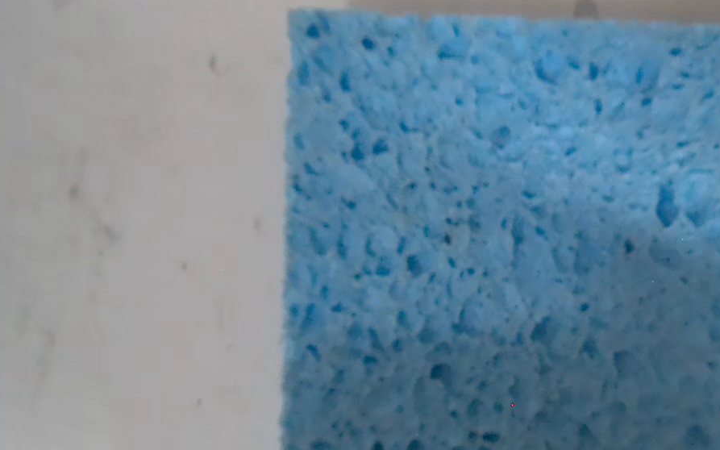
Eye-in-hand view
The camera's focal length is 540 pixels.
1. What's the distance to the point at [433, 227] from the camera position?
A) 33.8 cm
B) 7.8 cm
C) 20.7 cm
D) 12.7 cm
B
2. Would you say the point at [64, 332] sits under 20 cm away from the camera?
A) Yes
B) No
A
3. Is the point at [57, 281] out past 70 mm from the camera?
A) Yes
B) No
A
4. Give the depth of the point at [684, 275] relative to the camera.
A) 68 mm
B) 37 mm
A
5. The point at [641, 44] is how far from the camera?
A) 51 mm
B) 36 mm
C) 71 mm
C
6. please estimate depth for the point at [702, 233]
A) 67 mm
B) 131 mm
A
